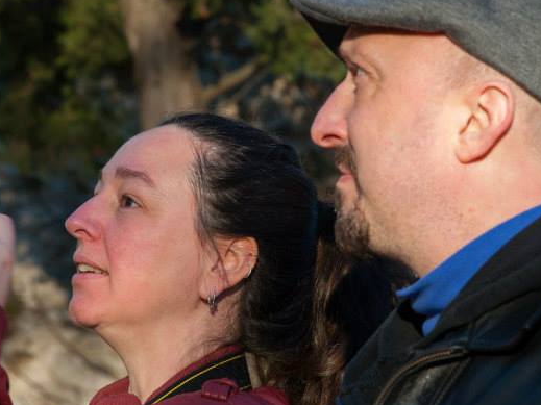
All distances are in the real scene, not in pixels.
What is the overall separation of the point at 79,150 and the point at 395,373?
534cm

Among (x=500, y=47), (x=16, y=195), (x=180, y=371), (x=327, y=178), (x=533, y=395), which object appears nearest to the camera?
(x=533, y=395)

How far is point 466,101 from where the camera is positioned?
162 cm

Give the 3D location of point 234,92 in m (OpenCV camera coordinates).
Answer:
(-0.25, -0.75, 8.25)

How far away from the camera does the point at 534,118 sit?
161 centimetres

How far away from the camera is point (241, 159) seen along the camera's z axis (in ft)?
8.13

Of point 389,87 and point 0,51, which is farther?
point 0,51

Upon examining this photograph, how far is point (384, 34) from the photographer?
1.71m

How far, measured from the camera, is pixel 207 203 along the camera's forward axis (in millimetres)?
2399

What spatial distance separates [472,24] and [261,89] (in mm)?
7292

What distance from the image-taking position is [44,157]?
267 inches

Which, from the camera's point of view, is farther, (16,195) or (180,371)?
(16,195)

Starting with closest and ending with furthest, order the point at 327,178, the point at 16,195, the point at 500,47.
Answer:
1. the point at 500,47
2. the point at 327,178
3. the point at 16,195

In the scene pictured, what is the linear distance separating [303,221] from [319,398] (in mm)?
362

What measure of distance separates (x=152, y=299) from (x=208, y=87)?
494 centimetres

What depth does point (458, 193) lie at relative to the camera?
1.61m

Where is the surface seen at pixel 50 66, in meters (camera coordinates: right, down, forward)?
(-1.26, -0.78, 6.98)

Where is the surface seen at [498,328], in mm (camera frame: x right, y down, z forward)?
(265, 147, 1427)

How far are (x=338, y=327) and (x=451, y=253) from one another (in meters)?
0.95

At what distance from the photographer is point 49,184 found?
8.55 meters

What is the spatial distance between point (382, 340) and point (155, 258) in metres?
0.71

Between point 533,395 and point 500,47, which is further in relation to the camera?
point 500,47

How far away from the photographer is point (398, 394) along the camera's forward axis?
59.2 inches
